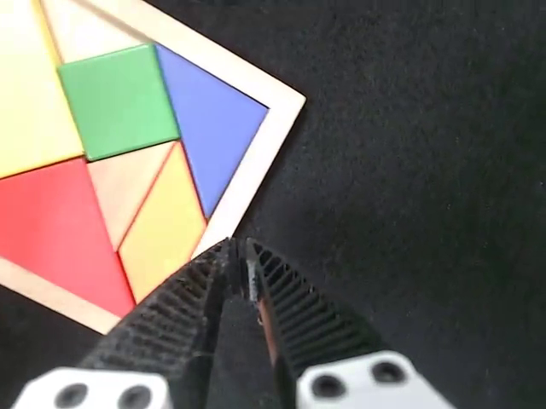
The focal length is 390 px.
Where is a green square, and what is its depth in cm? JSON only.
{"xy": [116, 93], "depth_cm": 15.4}
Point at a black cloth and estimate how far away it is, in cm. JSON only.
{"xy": [403, 192], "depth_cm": 16.5}
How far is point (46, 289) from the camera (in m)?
0.160
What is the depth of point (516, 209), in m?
0.167
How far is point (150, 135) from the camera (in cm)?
15.6
